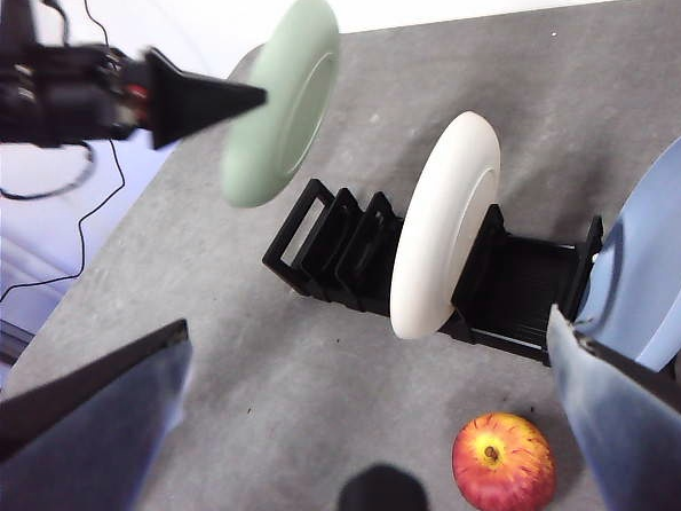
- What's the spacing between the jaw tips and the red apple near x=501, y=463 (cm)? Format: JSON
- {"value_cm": 8.0}
